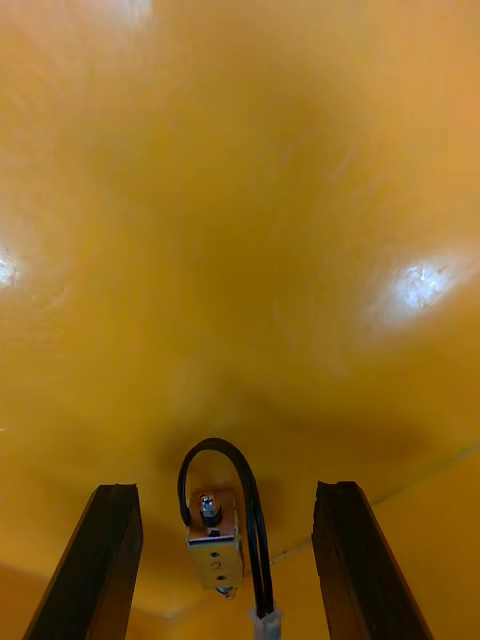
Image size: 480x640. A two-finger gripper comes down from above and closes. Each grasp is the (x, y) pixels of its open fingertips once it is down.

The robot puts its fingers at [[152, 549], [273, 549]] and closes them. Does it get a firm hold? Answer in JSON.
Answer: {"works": true}

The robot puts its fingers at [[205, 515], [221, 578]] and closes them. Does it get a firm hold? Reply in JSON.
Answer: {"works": false, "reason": "finger_hits_object"}

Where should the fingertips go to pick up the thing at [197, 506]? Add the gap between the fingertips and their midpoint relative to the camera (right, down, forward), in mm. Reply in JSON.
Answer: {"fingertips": [[155, 532], [272, 522]], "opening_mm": 37, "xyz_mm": [-5, 69, 123]}

